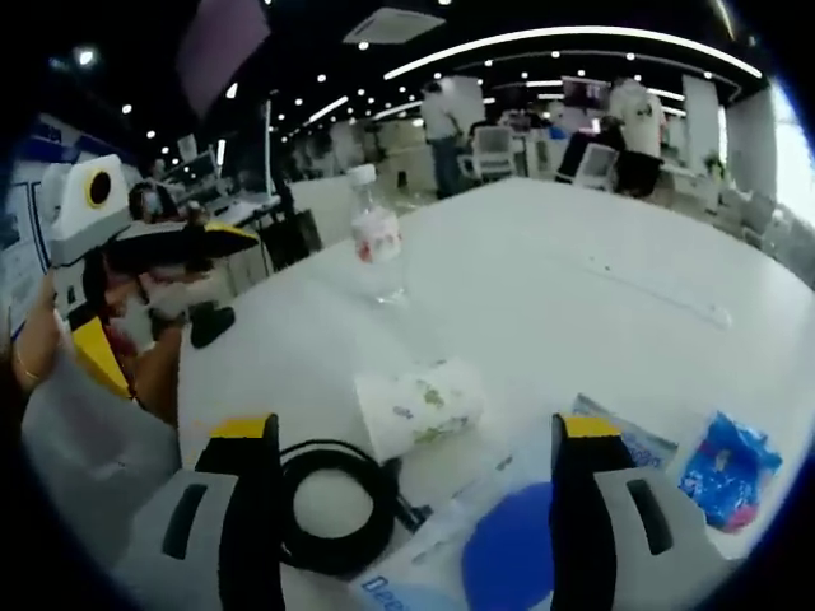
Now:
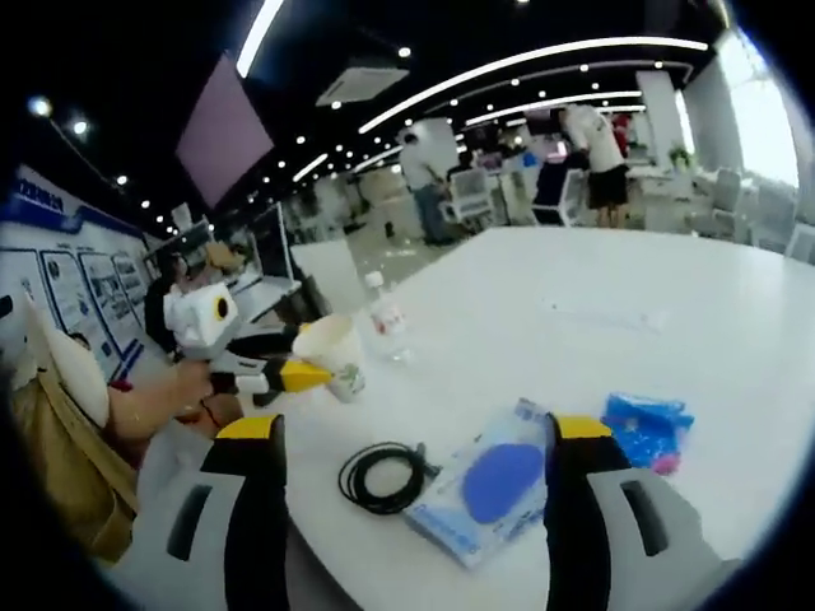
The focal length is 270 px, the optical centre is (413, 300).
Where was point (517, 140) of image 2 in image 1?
[546, 115]
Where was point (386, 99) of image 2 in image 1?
[417, 48]
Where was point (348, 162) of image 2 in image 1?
[368, 108]
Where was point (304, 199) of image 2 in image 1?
[319, 141]
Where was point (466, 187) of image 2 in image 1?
[489, 143]
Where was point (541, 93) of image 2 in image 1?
[580, 72]
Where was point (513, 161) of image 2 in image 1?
[540, 132]
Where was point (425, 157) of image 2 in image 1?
[450, 106]
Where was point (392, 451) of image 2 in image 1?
[344, 458]
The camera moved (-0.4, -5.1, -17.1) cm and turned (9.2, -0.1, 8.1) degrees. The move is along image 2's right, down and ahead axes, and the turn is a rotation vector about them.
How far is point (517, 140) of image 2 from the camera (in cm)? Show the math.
Same point in image 1: (546, 115)
Lens distortion: too large to triangulate
Depth by eye ≈ 373.0 cm
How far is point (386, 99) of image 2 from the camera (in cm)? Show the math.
Same point in image 1: (417, 48)
Lens distortion: too large to triangulate
Depth by eye ≈ 365.6 cm
